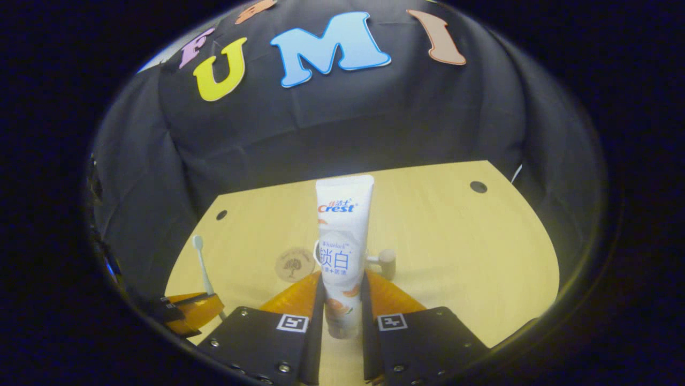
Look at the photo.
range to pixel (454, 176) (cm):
45.6
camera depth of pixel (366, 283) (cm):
11.5
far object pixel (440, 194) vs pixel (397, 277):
pixel (440, 194)
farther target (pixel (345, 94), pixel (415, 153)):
pixel (415, 153)
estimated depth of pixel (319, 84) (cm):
39.4
